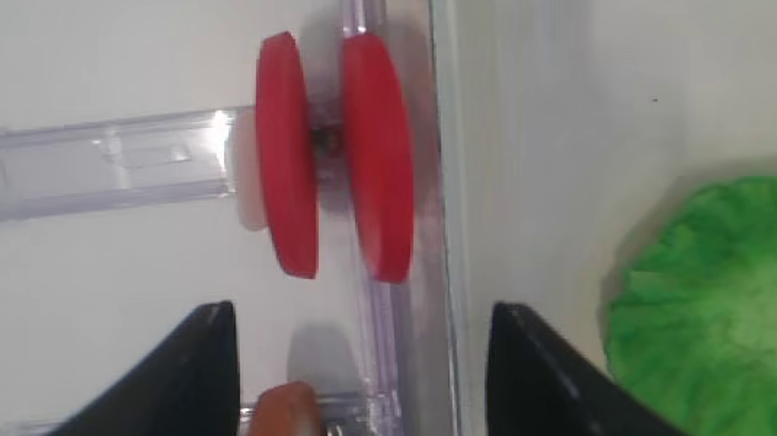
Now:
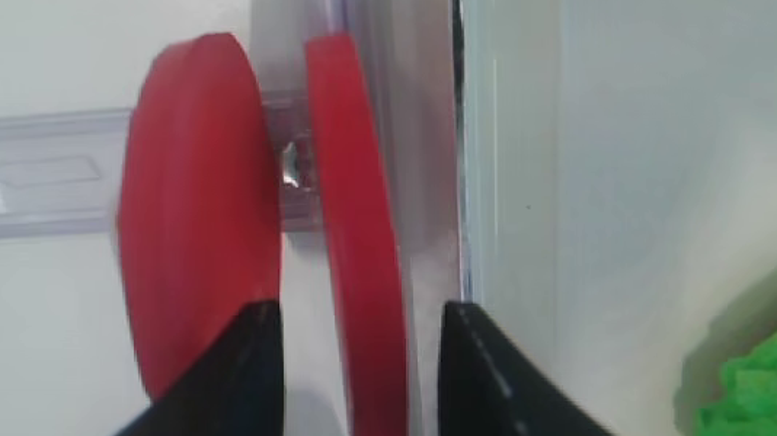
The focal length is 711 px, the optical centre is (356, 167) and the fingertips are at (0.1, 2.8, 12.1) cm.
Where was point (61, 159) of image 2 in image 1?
[165, 147]
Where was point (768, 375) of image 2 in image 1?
[653, 276]
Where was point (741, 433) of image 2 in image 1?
[641, 324]
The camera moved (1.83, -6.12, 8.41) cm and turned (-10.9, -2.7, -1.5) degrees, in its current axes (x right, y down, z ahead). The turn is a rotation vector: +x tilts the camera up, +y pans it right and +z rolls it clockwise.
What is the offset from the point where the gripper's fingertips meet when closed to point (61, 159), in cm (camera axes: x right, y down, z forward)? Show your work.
Match in image 1: (165, 147)
Lens distortion: small
With the camera's turn undone = (165, 147) rotated by (10.9, 2.7, 1.5) degrees = (199, 6)
Disparity in y = 6 - 159 = -153 px
Pixels from centre = 6 - 167 = -161 px
Depth = (focal length * move down - pixels from centre * move ahead) / disparity = (711 * (-6.12) - (-161) * 8.41) / (-153) = (-4351.32 - (-1354.01)) / (-153) = -2997.31 / (-153) = 19.6 cm
Right of the camera = (x - centre x) * depth / focal length = (61 - 356) * 19.6 / 711 = -8.1 cm
Down from the camera = (y - centre y) * depth / focal length = (159 - 167) * 19.6 / 711 = -0.2 cm
From the fingertips = (right, down, depth) - fingertips = (-8.1, -0.2, 19.6) - (0.1, 2.8, 12.1) = (-8.2, -3.0, 7.5) cm
Is that point where the fingertips would close? no
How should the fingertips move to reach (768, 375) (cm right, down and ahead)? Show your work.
Match in image 1: (653, 276)
Lens distortion: small
With the camera's turn undone = (653, 276) rotated by (10.9, 2.7, 1.5) degrees = (688, 149)
Disparity in y = 149 - 375 = -226 px
Pixels from centre = 149 - 167 = -18 px
Depth = (focal length * move down - pixels from centre * move ahead) / disparity = (711 * (-6.12) - (-18) * 8.41) / (-226) = (-4351.32 - (-151.38)) / (-226) = -4199.94 / (-226) = 18.6 cm
Right of the camera = (x - centre x) * depth / focal length = (768 - 356) * 18.6 / 711 = 10.8 cm
Down from the camera = (y - centre y) * depth / focal length = (375 - 167) * 18.6 / 711 = 5.4 cm
From the fingertips = (right, down, depth) - fingertips = (10.8, 5.4, 18.6) - (0.1, 2.8, 12.1) = (10.7, 2.6, 6.5) cm
Is that point where the fingertips would close? no
